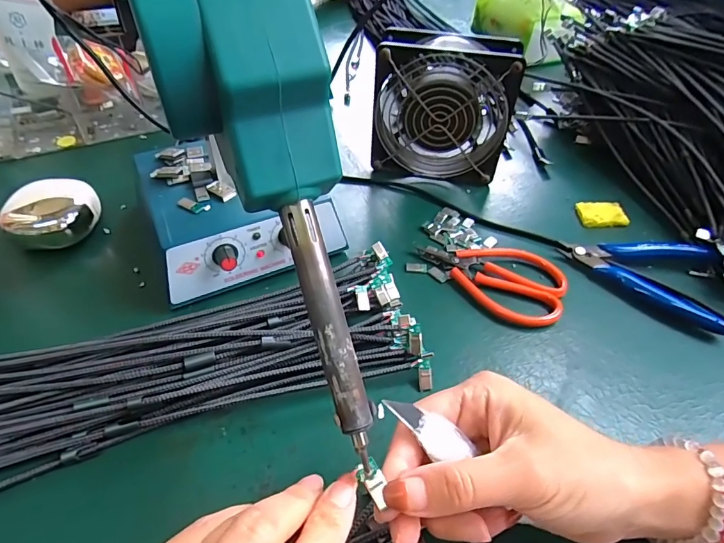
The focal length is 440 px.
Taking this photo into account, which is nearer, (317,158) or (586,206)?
(317,158)

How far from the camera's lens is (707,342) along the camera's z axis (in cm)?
31.0

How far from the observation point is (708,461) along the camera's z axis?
0.632 feet

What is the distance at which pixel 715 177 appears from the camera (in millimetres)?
365

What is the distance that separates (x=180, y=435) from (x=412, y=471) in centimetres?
14.7

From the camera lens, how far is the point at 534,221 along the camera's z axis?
396 mm

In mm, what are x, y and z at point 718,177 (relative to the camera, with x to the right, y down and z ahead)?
(292, -77, 364)

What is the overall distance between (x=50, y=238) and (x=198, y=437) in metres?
0.211

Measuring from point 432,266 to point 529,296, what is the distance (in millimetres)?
75

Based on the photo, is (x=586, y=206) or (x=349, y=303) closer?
(x=349, y=303)

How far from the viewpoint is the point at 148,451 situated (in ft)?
0.818

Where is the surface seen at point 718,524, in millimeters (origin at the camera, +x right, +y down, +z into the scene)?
(148, 105, 185)

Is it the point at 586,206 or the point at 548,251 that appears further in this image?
the point at 586,206

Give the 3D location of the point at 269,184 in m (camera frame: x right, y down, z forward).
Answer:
(-0.032, -0.030, 0.152)

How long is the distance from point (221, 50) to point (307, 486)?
0.516 feet

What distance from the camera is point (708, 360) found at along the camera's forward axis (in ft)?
0.979

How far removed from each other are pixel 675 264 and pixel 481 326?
17.8cm

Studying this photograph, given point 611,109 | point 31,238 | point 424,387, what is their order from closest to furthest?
point 424,387
point 31,238
point 611,109

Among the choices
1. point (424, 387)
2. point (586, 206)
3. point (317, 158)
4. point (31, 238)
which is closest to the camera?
point (317, 158)

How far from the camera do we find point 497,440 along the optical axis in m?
0.190

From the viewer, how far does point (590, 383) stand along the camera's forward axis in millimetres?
279

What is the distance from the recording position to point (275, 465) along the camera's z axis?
0.809ft

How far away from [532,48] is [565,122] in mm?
159
